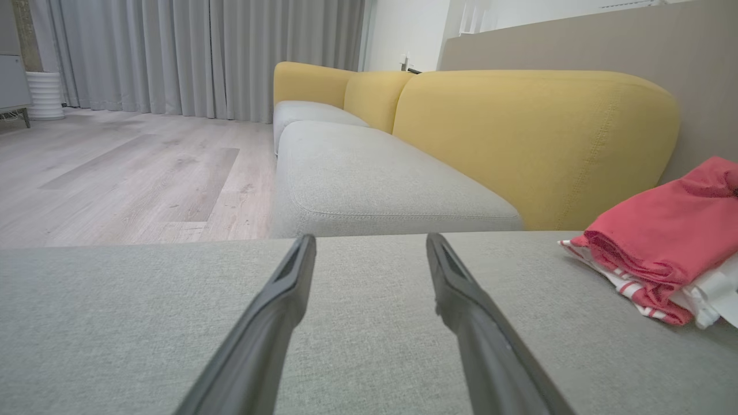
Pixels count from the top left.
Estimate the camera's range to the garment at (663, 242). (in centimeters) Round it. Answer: Around 29 centimeters
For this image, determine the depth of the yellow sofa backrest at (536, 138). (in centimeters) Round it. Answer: Around 71 centimeters
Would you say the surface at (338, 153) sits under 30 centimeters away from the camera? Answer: No
